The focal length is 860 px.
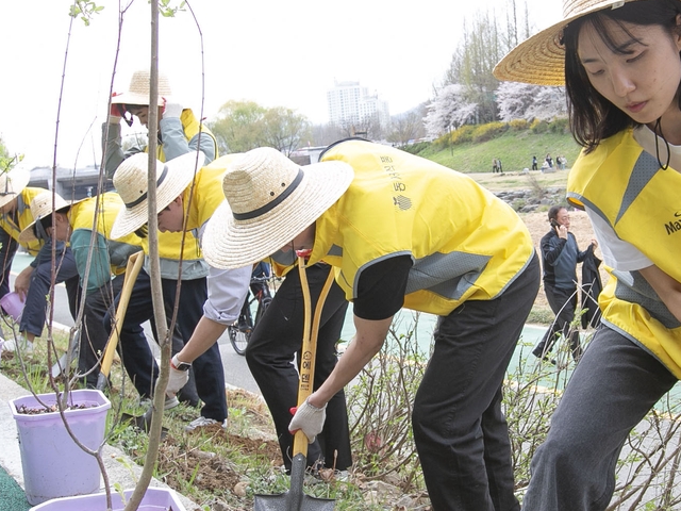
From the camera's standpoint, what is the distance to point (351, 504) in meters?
3.23

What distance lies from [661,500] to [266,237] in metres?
1.64

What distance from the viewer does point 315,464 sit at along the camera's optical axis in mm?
3321

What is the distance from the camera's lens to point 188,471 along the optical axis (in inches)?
139

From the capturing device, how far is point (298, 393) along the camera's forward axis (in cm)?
336

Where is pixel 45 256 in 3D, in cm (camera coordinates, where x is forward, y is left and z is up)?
(569, 192, -1)

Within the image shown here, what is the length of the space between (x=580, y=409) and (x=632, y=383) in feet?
0.49

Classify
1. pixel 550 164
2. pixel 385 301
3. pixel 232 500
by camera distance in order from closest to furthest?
pixel 385 301
pixel 232 500
pixel 550 164

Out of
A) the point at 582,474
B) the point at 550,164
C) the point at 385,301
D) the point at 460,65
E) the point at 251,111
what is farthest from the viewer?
the point at 251,111

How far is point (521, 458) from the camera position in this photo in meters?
3.49

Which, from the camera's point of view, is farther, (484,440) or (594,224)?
(484,440)

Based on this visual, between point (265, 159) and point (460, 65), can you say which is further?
point (460, 65)

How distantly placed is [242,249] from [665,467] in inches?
67.8

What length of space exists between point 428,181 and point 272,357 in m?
1.23

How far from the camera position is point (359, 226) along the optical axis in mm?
2450

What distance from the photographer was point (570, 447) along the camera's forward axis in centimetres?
182

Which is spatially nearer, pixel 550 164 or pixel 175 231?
pixel 175 231

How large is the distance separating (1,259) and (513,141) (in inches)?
1494

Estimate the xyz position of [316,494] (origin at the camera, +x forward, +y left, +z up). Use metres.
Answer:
(3.07, 0.09, -0.87)

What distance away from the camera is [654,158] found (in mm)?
1829

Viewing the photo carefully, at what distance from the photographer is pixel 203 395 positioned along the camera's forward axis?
4631 millimetres

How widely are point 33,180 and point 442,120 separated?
132ft

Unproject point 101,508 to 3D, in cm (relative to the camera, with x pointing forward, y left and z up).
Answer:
(199, 56, -59)
